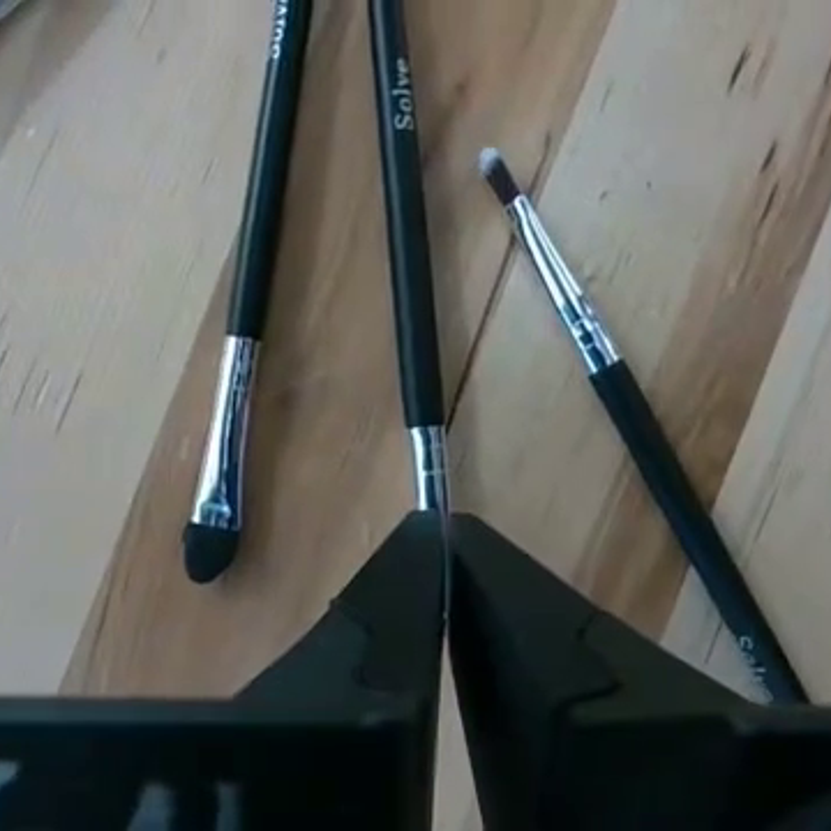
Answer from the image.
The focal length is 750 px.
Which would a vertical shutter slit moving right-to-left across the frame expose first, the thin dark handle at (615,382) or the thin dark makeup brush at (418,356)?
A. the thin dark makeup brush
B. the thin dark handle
B
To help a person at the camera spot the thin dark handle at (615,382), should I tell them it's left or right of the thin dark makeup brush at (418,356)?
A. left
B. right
B
